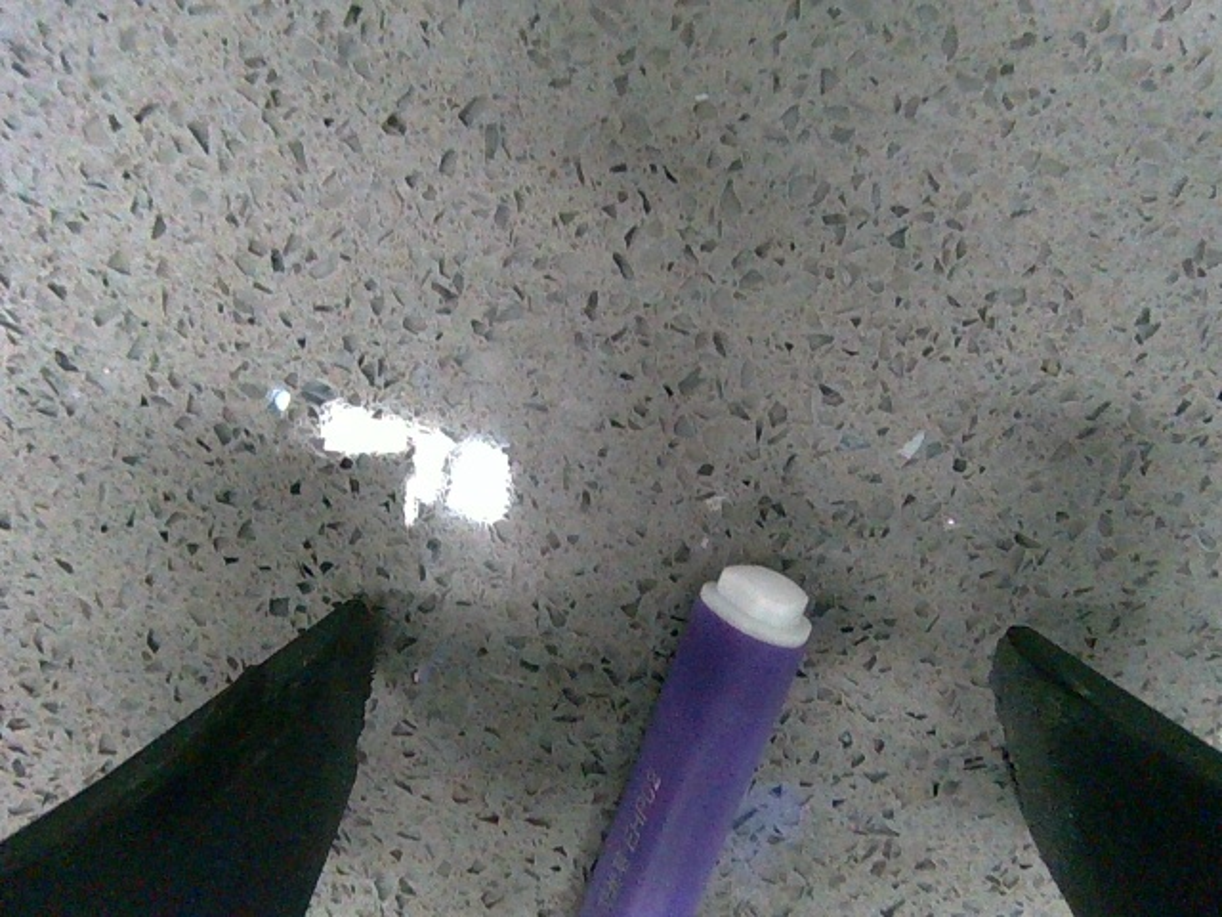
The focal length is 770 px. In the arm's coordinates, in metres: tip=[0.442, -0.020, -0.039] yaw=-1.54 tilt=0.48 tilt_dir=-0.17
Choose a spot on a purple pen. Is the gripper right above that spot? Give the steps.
Purple pen: at (749, 629)
Going straight down, the gripper lands at: (677, 629)
Gap right in the picture ≈ 0.007 m
Gap up in the picture ≈ 0.002 m
Picture right, in the arm's axes = (cos(yaw), sin(yaw)) = (cos(-1.54), sin(-1.54)) = (0.031, -1.000)
Picture up, in the arm's axes = (-sin(yaw), cos(yaw)) = (1.000, 0.031)
Move = gap right * picture right + gap up * picture up = 0.007 * (0.031, -1.000) + 0.002 * (1.000, 0.031) = (0.002, -0.007) m
Target = tip + move = (0.442, -0.020) + (0.002, -0.007) = (0.444, -0.027) m
Length of the move = sqrt(0.002^2 + (-0.007)^2) = 0.007 m
Lined up (within 0.02 m)? 0.007 < 0.02, so yes
